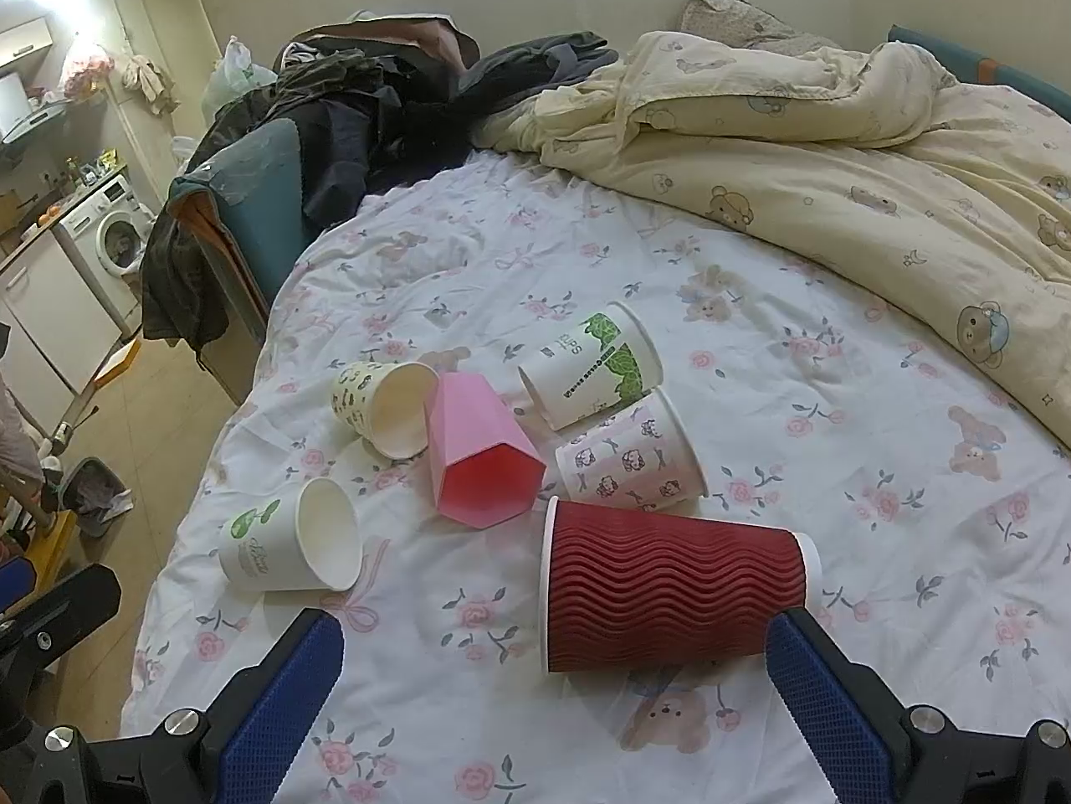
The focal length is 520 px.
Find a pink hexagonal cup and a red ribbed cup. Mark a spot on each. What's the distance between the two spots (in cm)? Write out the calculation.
Pink hexagonal cup: at (488, 470), depth ≈ 29.2 cm
Red ribbed cup: at (637, 587), depth ≈ 20.6 cm
Gap across the image ≈ 8.6 cm
Depth gap = 29.2 - 20.6 = 8.6 cm
Straight-line distance = √(gap across the image² + depth gap²) = √(8.6² + 8.6²) = 12.2 cm
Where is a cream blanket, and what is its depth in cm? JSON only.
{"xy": [859, 141], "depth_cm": 44.0}
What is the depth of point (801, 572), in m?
0.21
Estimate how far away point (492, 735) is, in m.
0.24
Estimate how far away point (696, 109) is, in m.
0.44
